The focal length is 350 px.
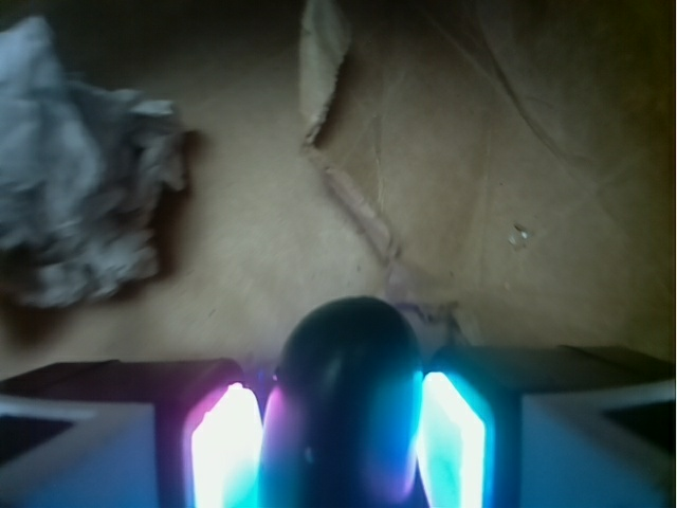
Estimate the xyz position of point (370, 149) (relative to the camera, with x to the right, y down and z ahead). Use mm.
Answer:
(11, -25, 78)

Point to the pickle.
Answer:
[349, 397]

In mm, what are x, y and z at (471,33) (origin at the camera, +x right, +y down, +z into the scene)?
(35, -52, 77)

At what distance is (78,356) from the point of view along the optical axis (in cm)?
7.7

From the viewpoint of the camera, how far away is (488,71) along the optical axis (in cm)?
7.7

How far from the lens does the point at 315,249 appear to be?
7.9cm

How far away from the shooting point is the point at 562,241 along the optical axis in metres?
0.08

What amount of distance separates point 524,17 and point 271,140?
6.5 cm

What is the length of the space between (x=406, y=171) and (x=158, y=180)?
55mm

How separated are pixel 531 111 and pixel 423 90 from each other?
0.03 m

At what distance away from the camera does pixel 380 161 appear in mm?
78

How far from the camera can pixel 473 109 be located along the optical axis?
0.08 m

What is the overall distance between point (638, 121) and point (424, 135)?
5.1 centimetres

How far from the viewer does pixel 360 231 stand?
0.259 ft

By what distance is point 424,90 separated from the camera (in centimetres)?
7.8
